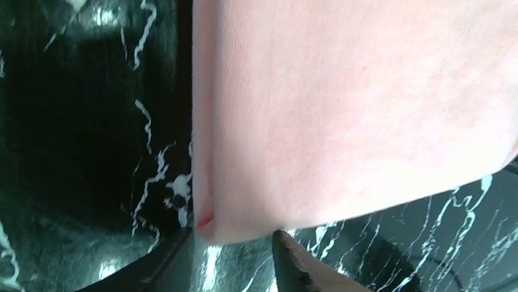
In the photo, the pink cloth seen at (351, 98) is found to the right of the gripper.
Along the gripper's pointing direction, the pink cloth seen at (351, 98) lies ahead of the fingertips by 2.9 centimeters.
